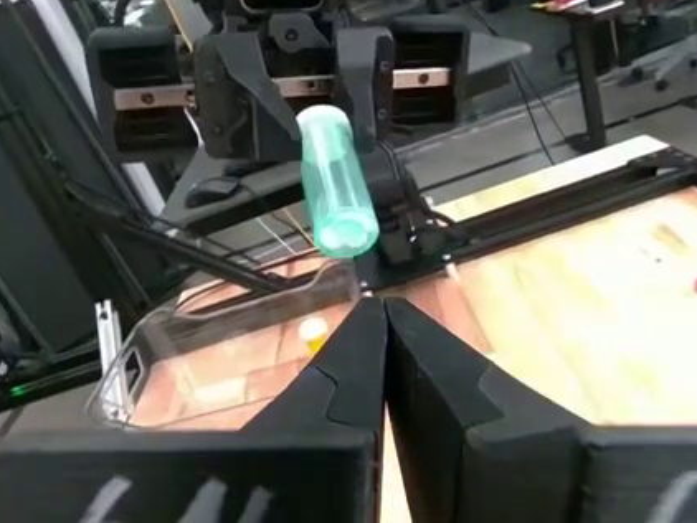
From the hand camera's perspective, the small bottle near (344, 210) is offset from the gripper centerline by 8 millimeters up.
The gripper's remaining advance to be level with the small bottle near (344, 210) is 44 millimeters.
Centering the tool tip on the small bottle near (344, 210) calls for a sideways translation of 9 millimeters to the left.
